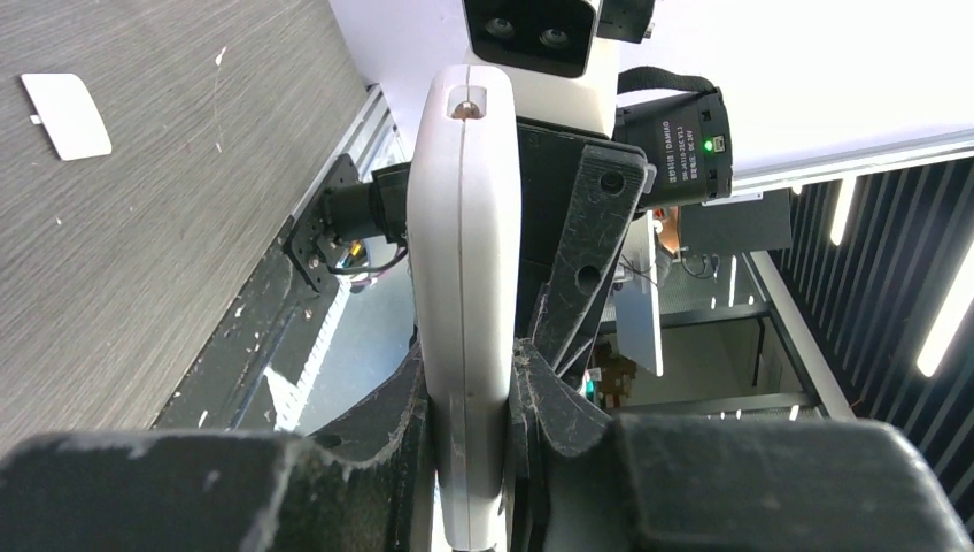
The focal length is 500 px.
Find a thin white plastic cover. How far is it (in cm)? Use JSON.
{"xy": [464, 171], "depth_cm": 7.0}
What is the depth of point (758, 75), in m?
0.729
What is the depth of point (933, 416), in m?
2.893
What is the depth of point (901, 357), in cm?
310.8
